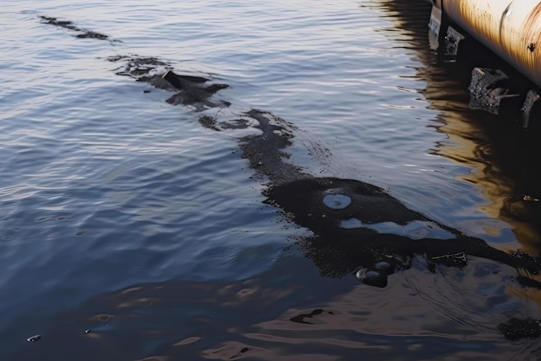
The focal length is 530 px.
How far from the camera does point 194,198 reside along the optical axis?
5.32 meters

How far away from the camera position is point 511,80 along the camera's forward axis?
7922mm

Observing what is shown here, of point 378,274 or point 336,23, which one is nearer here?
point 378,274

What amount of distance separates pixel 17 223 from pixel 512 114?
6.31 m

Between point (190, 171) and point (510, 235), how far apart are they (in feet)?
11.0

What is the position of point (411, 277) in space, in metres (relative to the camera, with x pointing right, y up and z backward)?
(1.05, -0.72, -3.91)

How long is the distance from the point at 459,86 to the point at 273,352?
22.2ft

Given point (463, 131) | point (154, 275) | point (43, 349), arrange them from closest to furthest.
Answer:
point (43, 349), point (154, 275), point (463, 131)

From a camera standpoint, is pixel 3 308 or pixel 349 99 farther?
pixel 349 99

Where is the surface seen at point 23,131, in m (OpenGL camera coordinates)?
(-3.51, 0.69, -7.49)

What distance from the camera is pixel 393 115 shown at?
7430 mm

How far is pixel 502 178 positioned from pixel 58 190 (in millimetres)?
4703

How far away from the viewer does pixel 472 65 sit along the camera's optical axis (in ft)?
32.0

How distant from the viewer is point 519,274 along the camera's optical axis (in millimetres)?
3902

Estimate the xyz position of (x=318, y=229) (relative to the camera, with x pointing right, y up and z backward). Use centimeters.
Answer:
(41, -42, -454)

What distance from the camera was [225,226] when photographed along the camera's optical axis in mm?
4766

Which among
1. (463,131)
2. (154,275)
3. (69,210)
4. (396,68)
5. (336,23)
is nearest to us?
(154,275)

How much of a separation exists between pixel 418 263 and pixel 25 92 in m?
7.98

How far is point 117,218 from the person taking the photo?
16.4 ft

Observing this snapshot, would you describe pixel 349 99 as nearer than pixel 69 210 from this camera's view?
No

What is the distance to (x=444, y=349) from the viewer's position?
10.7ft

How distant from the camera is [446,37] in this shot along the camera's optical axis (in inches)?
449

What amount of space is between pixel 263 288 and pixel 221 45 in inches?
358
